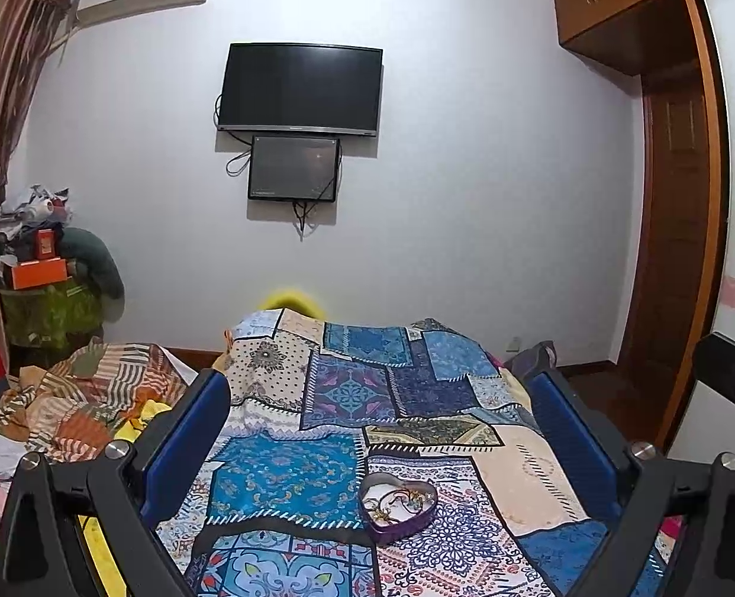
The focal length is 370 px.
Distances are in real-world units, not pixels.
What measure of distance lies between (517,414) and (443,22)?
5.918ft

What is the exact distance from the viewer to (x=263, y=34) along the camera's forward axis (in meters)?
1.355

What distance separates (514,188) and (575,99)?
0.725 metres

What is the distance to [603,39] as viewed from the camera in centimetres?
126.3

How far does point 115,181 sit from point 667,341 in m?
3.069

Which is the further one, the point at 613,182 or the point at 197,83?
the point at 613,182

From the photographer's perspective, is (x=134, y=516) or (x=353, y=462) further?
(x=353, y=462)

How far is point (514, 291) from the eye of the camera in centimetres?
184.2

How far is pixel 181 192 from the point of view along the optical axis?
1.505 metres

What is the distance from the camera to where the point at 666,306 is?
1550mm

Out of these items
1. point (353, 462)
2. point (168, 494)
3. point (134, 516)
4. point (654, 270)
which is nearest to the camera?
point (134, 516)

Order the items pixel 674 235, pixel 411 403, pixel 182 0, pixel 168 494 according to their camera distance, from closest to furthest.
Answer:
pixel 168 494, pixel 411 403, pixel 182 0, pixel 674 235

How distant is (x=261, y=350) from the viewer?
846 mm

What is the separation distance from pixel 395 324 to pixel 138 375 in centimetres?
120.2

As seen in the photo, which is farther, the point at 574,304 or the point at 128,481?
the point at 574,304

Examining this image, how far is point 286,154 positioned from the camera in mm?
1463

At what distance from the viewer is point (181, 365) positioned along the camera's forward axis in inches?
41.34

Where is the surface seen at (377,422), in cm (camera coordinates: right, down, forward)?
(2.0, 25.1, 70.9)

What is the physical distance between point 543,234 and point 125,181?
7.202 feet

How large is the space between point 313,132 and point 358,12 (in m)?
0.702

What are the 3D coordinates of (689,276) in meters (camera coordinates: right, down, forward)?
(1.717, -0.076, 1.372)

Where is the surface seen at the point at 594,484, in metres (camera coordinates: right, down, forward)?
(0.058, 0.050, 0.073)

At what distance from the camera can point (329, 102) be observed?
1.427 meters
